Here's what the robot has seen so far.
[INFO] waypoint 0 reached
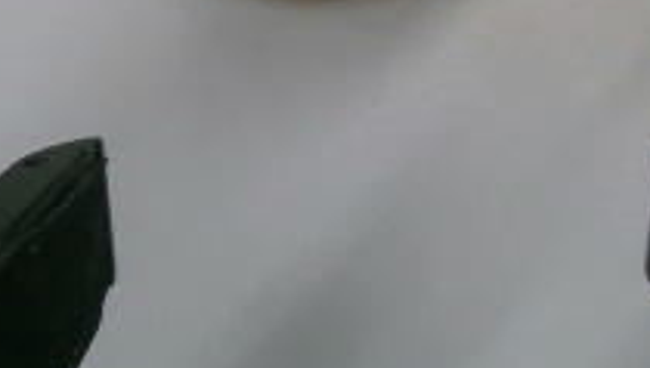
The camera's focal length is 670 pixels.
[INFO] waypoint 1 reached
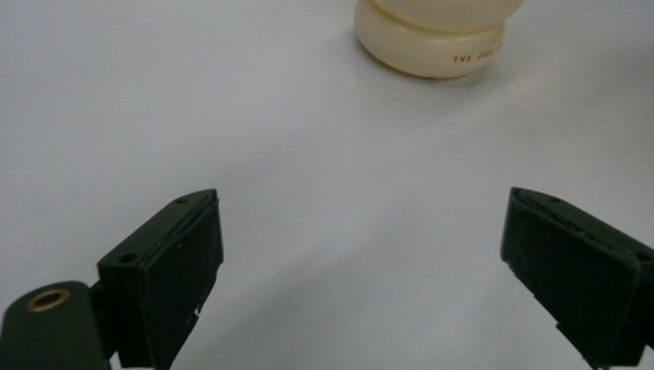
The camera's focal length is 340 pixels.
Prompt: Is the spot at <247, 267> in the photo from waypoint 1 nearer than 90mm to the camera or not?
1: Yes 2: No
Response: 2

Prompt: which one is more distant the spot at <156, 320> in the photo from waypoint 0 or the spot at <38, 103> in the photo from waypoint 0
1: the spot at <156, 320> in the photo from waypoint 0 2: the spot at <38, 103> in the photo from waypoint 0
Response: 2

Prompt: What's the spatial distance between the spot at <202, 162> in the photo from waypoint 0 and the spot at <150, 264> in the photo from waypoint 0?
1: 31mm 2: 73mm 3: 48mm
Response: 1

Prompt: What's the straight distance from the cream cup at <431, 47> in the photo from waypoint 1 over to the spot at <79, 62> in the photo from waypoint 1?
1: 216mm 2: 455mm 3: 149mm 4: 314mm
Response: 1

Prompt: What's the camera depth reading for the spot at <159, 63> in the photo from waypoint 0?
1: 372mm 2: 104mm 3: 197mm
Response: 3

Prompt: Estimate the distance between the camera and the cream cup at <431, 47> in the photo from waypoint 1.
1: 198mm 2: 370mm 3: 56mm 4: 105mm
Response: 1

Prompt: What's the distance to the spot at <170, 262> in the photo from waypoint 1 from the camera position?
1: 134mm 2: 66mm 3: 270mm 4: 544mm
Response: 2

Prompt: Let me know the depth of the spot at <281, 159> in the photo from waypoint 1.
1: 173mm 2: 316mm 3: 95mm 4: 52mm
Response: 1

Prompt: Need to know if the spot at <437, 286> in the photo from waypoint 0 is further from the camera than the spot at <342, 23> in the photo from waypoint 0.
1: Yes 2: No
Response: 2

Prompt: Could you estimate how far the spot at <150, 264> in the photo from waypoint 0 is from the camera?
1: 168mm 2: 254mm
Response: 1

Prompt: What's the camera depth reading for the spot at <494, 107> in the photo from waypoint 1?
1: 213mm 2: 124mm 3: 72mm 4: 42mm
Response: 1

